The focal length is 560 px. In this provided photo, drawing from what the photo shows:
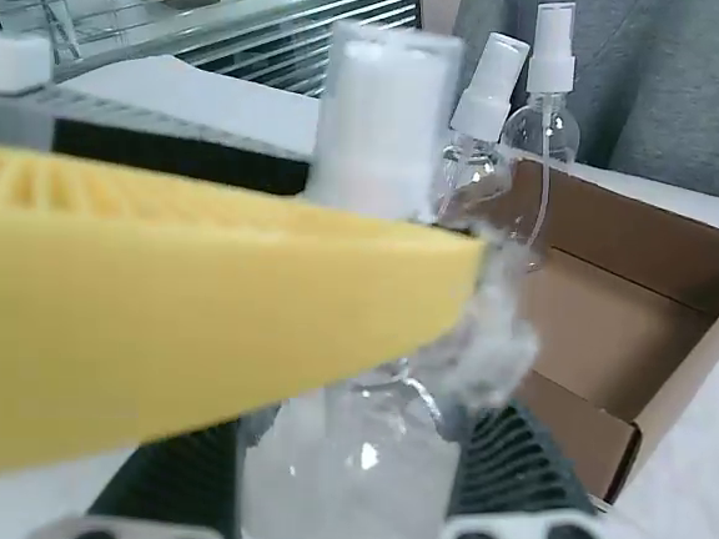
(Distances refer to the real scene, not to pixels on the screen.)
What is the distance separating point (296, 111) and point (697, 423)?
0.491m

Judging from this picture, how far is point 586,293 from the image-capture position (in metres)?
0.348

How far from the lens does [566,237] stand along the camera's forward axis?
1.230ft

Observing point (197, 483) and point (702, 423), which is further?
point (702, 423)

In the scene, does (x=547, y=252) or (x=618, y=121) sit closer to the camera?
(x=547, y=252)

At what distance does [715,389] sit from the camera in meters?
0.286

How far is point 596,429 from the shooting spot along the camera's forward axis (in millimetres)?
207

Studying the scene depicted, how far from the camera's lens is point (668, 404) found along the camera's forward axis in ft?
0.698

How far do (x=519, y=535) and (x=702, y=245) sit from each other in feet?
0.985

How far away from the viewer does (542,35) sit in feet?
0.983

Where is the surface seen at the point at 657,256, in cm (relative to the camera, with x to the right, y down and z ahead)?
(17.8, -0.8, 33.6)

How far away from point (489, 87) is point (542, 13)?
83mm

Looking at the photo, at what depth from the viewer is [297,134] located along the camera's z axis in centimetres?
57.5

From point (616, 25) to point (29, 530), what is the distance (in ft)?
1.823

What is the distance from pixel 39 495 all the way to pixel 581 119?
55.0cm

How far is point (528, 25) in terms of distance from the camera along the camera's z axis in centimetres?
56.5

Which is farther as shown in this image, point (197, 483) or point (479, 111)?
point (479, 111)

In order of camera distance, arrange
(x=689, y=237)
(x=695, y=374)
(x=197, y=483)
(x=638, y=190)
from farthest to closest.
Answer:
(x=638, y=190), (x=689, y=237), (x=695, y=374), (x=197, y=483)

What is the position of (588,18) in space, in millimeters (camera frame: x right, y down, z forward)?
(209, -229, 515)

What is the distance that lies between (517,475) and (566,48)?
0.901 feet

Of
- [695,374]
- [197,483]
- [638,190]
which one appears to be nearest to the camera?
[197,483]

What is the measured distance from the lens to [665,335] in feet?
1.038

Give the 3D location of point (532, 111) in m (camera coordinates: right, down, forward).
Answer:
(0.098, -0.089, 0.319)
